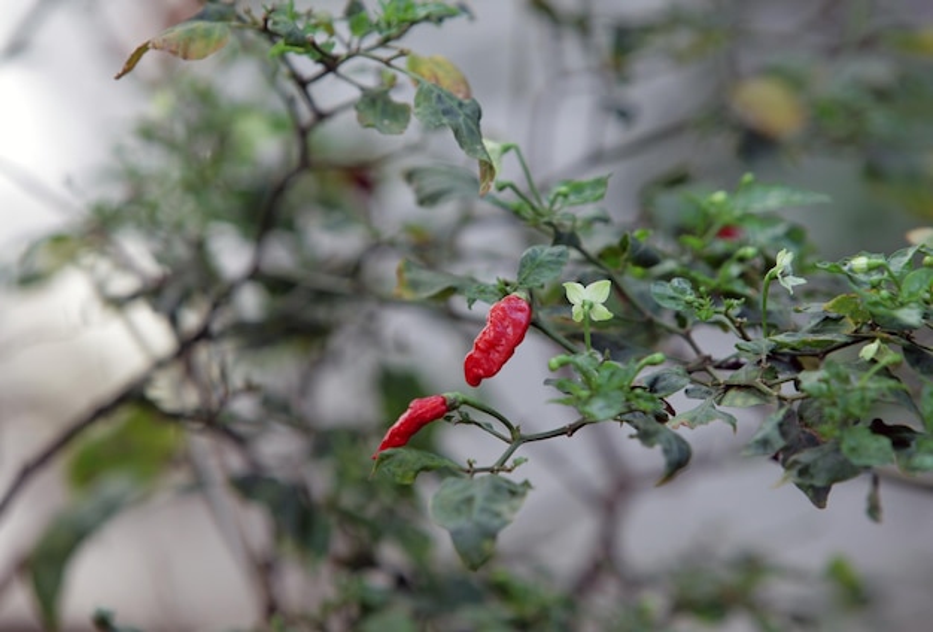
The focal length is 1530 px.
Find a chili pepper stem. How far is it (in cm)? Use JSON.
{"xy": [765, 301], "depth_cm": 51.1}
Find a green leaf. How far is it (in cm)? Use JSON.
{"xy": [188, 38], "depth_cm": 55.1}
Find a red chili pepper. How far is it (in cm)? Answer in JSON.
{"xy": [498, 339], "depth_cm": 52.6}
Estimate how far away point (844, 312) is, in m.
0.511
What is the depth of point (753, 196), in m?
0.629
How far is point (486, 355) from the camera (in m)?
0.529
